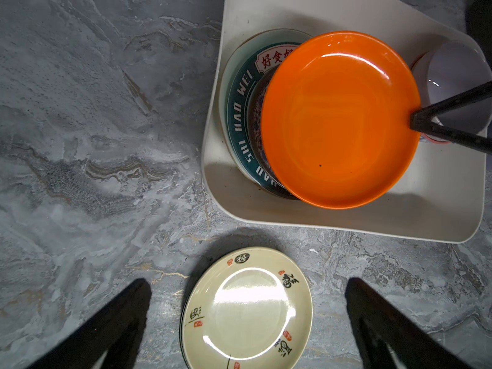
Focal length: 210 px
Planning a pinch grasp on the orange plate near column 343, row 97: how wide is it?
(a) 75 millimeters (b) 39 millimeters (c) 145 millimeters (d) 280 millimeters
=> c
Figure out whether the orange plate near column 343, row 97 or the cream plate near column 246, row 314 is nearer the camera.
(a) the cream plate (b) the orange plate
=> b
